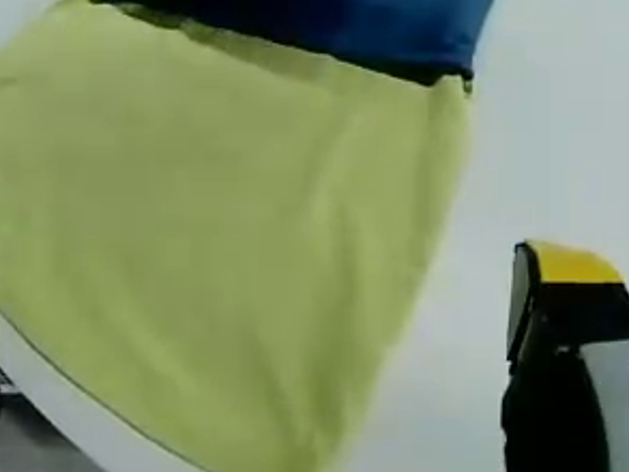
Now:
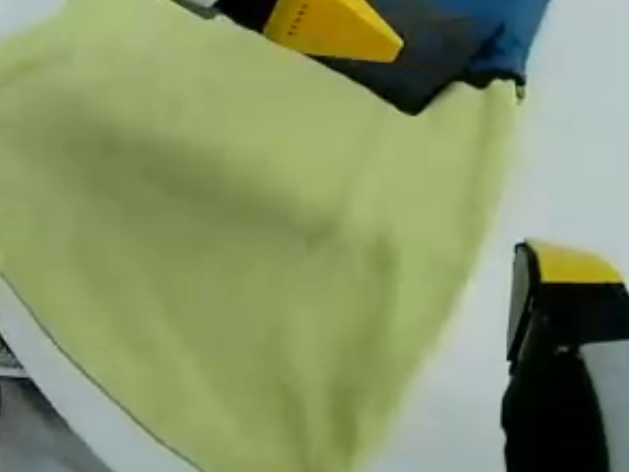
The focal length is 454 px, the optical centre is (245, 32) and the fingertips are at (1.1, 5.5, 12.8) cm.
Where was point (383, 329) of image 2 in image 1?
[351, 318]
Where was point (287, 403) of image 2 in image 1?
[270, 394]
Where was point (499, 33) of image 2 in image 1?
[446, 31]
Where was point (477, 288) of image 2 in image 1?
[436, 277]
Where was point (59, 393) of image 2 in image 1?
[44, 399]
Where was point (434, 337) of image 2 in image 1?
[400, 325]
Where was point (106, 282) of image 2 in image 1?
[83, 286]
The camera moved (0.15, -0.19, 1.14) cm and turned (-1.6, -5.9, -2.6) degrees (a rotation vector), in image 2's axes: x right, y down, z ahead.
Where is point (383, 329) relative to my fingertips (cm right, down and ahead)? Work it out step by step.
In image 1: (351, 318)
Lens distortion: too large to triangulate
Depth ≈ 14.5 cm
Right of the camera ≈ 5.4 cm
Down from the camera ≈ 11.7 cm
Offset = (right, down, depth) − fingertips = (5.4, 11.7, 14.5) − (1.1, 5.5, 12.8) = (4.3, 6.2, 1.7) cm
Would closing now pinch that exact spot? no
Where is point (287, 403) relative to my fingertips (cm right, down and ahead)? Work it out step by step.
In image 1: (270, 394)
Lens distortion: too large to triangulate
Depth ≈ 12.8 cm
Right of the camera ≈ 1.6 cm
Down from the camera ≈ 14.0 cm
Offset = (right, down, depth) − fingertips = (1.6, 14.0, 12.8) − (1.1, 5.5, 12.8) = (0.5, 8.5, 0.0) cm
Would closing now pinch that exact spot? no
